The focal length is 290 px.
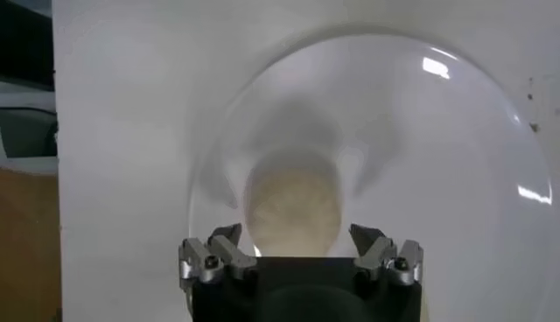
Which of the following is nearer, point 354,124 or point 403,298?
point 403,298

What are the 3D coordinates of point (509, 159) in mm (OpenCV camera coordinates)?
(197, -2, 247)

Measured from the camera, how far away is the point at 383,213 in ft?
0.849

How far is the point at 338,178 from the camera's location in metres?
0.255

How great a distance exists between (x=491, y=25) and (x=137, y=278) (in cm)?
39.7

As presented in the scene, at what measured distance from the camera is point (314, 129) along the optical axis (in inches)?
9.80

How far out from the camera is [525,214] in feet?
0.817

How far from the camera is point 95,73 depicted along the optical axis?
0.250 metres

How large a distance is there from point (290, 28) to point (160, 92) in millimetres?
129

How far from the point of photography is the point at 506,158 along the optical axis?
24.7cm

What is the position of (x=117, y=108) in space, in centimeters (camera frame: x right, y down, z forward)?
(-14.6, -4.7, 25.0)

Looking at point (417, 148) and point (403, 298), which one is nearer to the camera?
point (403, 298)

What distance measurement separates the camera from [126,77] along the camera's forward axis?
9.87 inches

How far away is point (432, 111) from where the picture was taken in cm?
24.7

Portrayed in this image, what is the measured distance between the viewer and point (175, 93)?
252 mm

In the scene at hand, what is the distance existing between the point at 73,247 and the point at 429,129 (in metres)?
0.328

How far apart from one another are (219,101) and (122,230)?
0.465 feet

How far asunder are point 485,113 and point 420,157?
65 millimetres

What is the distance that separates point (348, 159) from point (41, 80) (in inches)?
30.66

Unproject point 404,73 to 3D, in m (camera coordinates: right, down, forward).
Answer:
(0.103, -0.075, 0.241)

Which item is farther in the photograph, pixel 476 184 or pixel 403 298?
pixel 476 184
